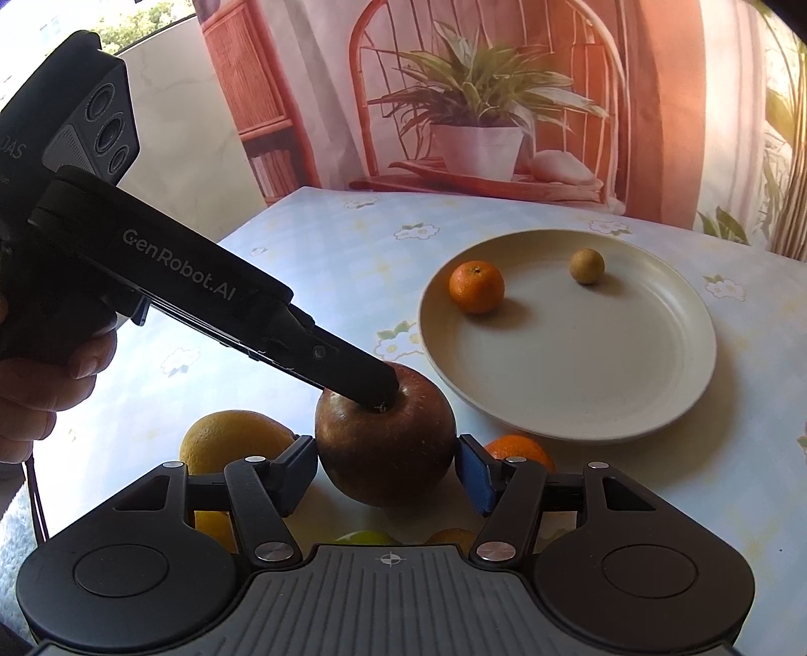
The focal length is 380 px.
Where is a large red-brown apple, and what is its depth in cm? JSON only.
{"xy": [386, 444], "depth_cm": 12.4}
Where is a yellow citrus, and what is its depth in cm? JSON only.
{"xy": [231, 441], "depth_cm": 16.3}
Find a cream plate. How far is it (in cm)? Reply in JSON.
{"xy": [655, 403], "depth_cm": 16.5}
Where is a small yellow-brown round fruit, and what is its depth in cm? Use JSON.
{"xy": [586, 266], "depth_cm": 24.3}
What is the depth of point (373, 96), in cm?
49.2
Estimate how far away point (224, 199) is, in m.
0.911
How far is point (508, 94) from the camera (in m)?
0.390
